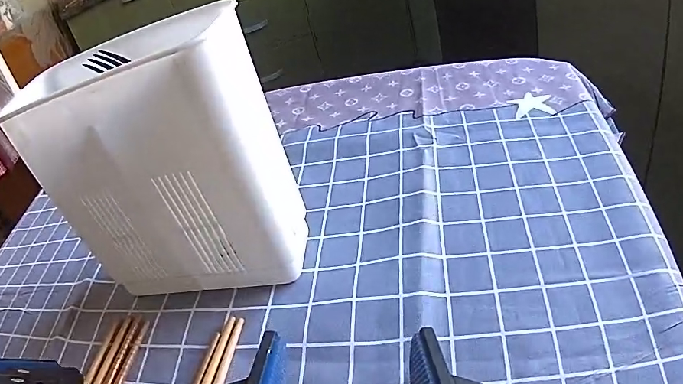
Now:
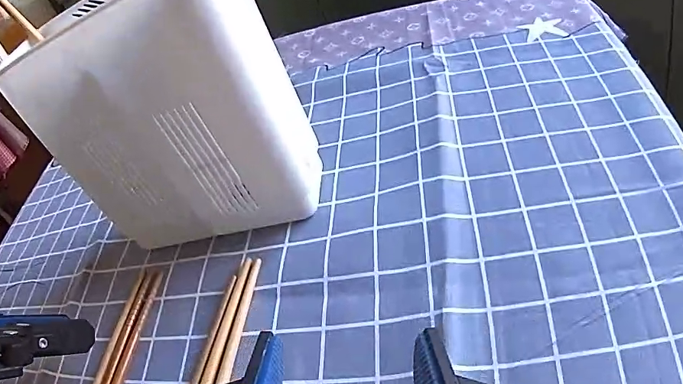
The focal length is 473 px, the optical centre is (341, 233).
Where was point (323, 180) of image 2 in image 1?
[308, 245]
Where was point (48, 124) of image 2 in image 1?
[49, 171]
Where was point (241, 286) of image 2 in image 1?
[224, 343]
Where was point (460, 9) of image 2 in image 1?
[453, 78]
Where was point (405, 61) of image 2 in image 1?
[396, 129]
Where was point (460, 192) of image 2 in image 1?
[437, 270]
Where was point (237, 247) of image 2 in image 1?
[222, 304]
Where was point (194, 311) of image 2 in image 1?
[178, 362]
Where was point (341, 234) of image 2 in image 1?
[322, 302]
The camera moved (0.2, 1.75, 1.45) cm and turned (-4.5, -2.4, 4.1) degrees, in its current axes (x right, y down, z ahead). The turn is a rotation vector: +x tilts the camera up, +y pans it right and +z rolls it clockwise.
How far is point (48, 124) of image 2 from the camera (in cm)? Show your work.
Match in image 1: (49, 171)
Lens distortion: too large to triangulate
Estimated depth: about 21.1 cm
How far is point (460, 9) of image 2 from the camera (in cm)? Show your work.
Match in image 1: (453, 78)
Lens distortion: too large to triangulate
Estimated depth: about 38.1 cm
